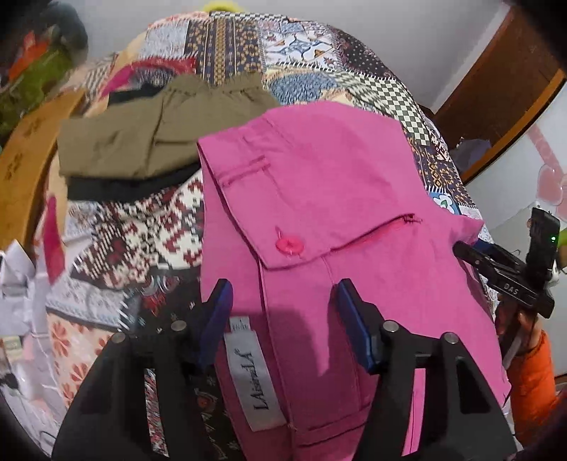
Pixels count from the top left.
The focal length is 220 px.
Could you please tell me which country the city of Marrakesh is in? Morocco
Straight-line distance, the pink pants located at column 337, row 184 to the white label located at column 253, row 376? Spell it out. one hundred fifty-five millimetres
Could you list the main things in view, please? Pink garment, olive-brown garment, patterned cover, black grippers
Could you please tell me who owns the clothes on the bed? Sorry, the photo can't show that.
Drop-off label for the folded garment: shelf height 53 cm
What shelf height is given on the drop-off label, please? 53 cm
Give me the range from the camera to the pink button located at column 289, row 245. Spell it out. one hundred thirty-three millimetres
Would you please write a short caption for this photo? Black grippers reach over a folded garment on a patchwork-patterned cover.
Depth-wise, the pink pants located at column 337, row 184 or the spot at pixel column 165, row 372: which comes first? the spot at pixel column 165, row 372
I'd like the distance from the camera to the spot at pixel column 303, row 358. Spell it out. ninety-seven millimetres
